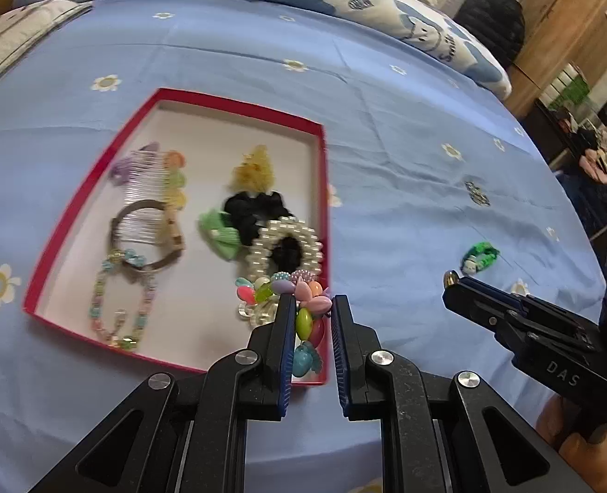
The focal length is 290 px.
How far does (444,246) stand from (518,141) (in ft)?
2.505

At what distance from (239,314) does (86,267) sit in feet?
0.419

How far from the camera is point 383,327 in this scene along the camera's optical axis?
0.234 metres

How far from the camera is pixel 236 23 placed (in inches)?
18.80

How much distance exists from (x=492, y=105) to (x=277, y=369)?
3.934ft

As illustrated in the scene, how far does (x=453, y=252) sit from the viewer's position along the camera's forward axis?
31.8cm

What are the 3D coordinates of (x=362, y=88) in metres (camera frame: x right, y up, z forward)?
(0.107, 0.291, 0.466)

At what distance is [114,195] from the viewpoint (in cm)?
21.4

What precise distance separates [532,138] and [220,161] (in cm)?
227.5

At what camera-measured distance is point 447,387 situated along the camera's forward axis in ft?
0.220

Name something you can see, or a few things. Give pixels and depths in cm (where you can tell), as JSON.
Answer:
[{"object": "red-rimmed tray", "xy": [321, 184], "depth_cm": 27.9}, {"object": "colourful bead bracelet", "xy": [305, 310]}, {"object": "pearl scrunchie", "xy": [286, 244], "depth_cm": 21.8}]

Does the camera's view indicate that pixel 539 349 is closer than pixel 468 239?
Yes

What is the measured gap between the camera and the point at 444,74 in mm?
772

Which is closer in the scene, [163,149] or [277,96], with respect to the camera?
[163,149]

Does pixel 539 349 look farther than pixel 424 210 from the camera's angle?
No

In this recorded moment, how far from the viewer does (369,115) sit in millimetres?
422

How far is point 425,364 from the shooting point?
22.4cm

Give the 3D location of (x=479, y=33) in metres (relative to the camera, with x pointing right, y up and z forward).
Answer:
(1.348, 1.616, 1.417)
